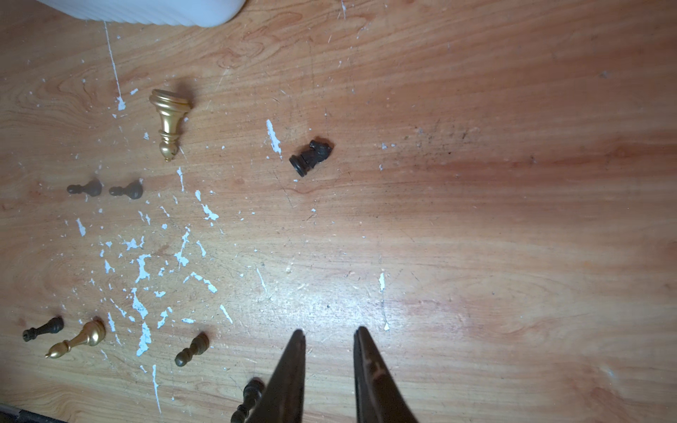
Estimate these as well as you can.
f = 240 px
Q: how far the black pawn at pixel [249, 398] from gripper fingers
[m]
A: 0.171
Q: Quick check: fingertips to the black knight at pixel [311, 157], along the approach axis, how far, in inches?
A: 4.6
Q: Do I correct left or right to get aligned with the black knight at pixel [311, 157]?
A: left
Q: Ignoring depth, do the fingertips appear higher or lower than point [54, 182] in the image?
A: lower
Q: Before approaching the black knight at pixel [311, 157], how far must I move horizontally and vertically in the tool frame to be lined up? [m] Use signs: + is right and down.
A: (-0.016, -0.038)
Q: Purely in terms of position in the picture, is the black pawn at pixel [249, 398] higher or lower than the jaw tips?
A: lower
